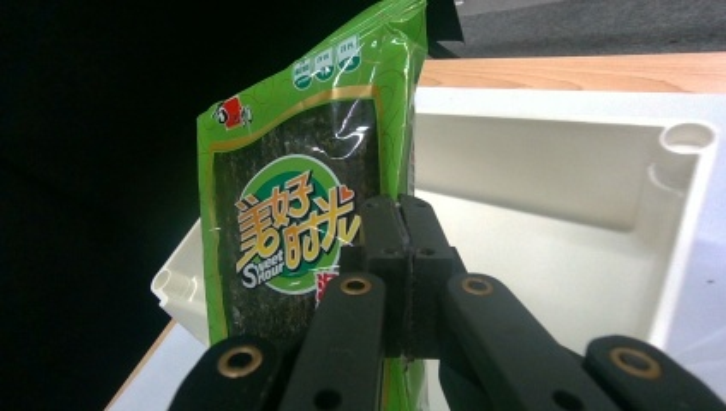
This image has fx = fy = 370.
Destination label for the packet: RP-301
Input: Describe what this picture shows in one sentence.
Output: A black gripper holds a green packet of seaweed labelled "Sweet Hour" in front of an empty white bin.
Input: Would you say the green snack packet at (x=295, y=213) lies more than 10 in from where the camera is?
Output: no
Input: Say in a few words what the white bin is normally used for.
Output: Storing or carrying items.
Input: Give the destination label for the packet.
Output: RP-301
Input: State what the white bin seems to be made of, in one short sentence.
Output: It seems to be made of plastic.
